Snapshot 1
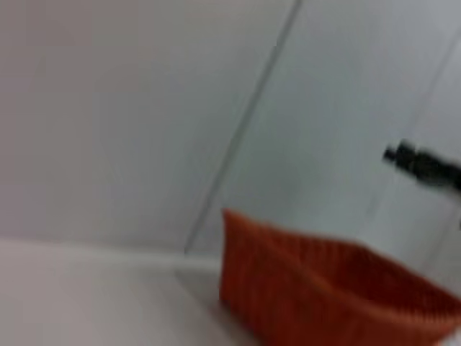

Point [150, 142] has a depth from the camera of 54 cm.
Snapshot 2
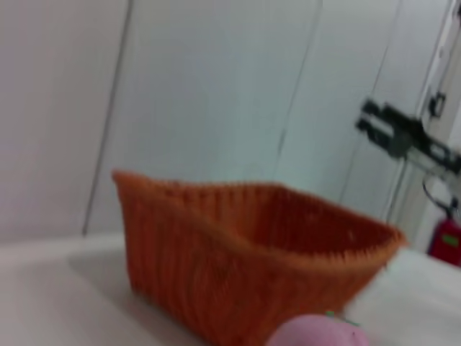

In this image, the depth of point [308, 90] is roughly 78 cm.
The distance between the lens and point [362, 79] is 91 cm.
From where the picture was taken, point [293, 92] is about 76 cm away.
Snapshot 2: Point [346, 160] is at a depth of 97 cm.
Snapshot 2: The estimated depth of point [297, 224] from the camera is 59 cm.
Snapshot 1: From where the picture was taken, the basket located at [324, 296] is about 43 cm away.
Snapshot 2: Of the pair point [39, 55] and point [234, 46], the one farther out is point [234, 46].
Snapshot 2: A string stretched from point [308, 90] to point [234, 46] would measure 21 cm.
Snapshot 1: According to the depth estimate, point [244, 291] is 51 cm from the camera.
